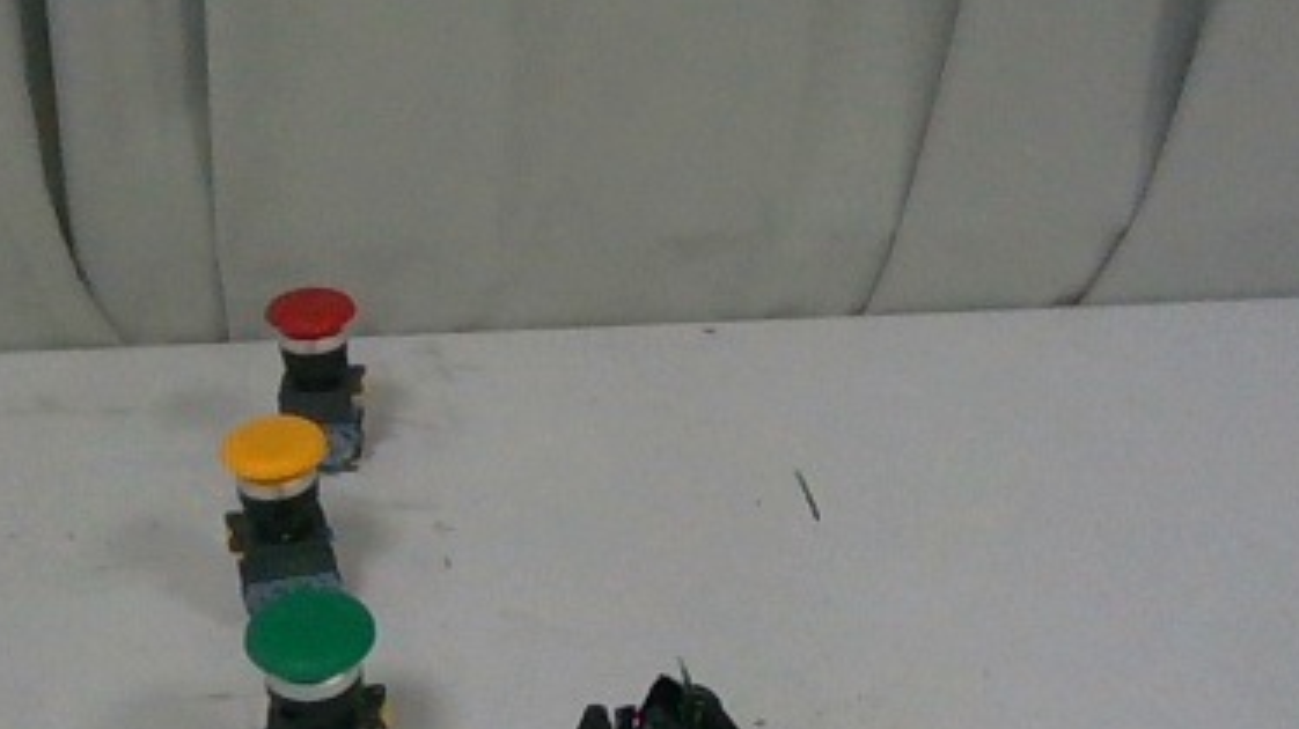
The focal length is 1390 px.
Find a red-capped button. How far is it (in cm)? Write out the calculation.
Pixel: (314, 310)
Endpoints: (265, 319), (355, 307)
Apparent size = sqrt((355 - 265)^2 + (319 - 307)^2) = 91 px
Actual size: about 3.8 cm
Depth = focal length * actual size / apparent size = 1390 * 3.8 / 91 = 58.0 cm
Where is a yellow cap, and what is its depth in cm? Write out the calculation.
Pixel: (276, 449)
Endpoints: (224, 449), (324, 449)
Apparent size = 324 - 224 = 100 px
Actual size: about 3.6 cm
Depth = focal length * actual size / apparent size = 1390 * 3.6 / 100 = 50.0 cm
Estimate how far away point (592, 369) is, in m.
0.687
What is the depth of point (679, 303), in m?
0.716
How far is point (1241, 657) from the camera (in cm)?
49.5
